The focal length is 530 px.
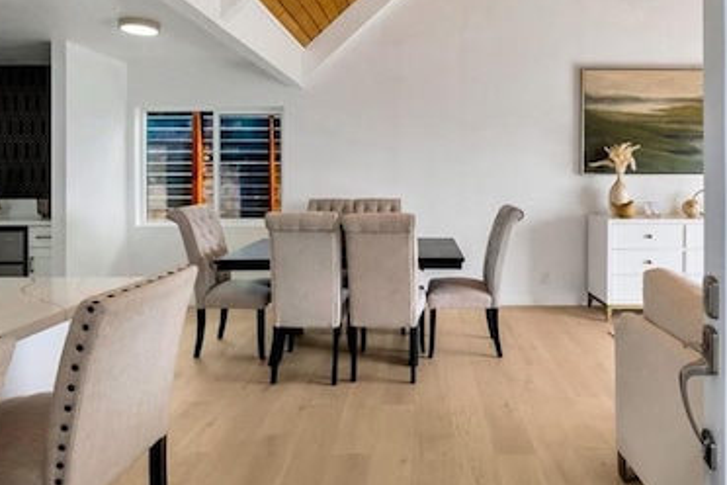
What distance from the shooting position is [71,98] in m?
4.54

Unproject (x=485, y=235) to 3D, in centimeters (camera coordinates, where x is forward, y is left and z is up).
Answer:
(487, -116, 8)

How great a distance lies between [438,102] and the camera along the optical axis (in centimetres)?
479

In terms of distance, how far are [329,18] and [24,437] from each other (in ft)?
12.8

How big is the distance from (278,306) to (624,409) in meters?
1.97

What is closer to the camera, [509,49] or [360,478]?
[360,478]

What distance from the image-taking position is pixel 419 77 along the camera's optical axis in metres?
4.78

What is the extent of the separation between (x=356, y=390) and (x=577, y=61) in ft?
11.5

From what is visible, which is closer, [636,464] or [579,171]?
[636,464]

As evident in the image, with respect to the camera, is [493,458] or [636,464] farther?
[493,458]

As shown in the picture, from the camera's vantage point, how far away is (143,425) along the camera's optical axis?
5.10ft

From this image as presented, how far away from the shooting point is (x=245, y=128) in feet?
17.3

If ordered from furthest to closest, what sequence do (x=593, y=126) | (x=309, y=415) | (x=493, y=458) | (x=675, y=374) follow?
(x=593, y=126) → (x=309, y=415) → (x=493, y=458) → (x=675, y=374)

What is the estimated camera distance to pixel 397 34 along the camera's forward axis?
15.6 feet

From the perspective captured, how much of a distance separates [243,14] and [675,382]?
9.91 ft

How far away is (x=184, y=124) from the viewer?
5.36 metres

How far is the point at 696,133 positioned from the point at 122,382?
4911 millimetres

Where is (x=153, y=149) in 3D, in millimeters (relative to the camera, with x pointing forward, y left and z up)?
(5450, 2030, 947)

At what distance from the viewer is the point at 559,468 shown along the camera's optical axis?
2.24 metres

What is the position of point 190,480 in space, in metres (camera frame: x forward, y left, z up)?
(2.33, 0.67, -0.93)

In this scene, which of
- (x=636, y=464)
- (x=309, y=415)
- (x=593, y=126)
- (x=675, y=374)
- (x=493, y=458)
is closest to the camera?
(x=675, y=374)

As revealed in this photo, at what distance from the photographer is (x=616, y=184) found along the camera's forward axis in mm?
4371

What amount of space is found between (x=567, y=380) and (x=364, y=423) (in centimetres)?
129
